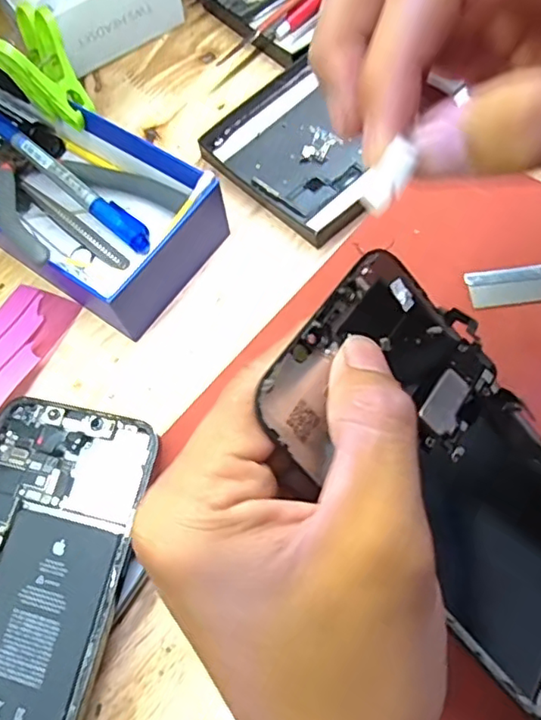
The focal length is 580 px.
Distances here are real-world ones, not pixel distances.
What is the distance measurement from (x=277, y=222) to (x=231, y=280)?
0.043 meters

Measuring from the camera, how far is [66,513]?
239 mm

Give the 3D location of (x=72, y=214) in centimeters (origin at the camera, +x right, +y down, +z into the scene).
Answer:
(-11.2, -8.2, 31.6)

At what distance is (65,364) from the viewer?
0.954ft

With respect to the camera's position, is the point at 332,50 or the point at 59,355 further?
the point at 59,355

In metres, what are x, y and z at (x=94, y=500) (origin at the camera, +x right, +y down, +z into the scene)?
(-0.073, 0.058, 0.240)

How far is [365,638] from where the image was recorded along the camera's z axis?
132mm

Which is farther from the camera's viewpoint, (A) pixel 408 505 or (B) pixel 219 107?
(B) pixel 219 107

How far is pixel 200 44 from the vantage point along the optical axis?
37.2cm

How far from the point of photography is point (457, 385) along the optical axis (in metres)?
0.190

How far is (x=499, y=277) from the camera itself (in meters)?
0.282

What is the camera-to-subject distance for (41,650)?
22.0 cm

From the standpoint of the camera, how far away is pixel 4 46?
0.878 feet

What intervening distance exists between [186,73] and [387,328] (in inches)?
10.38

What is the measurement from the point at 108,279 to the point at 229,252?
67mm

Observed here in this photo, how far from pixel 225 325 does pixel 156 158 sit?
0.315 ft

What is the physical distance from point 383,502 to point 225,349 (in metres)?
0.162

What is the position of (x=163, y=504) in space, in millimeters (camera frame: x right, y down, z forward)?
(-26, 35, 140)

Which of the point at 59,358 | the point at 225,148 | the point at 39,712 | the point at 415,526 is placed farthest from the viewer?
the point at 225,148

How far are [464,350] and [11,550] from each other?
19.2cm

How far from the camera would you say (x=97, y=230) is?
31.4cm

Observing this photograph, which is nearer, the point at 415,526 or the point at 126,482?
the point at 415,526

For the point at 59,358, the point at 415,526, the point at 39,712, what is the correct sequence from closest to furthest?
the point at 415,526
the point at 39,712
the point at 59,358
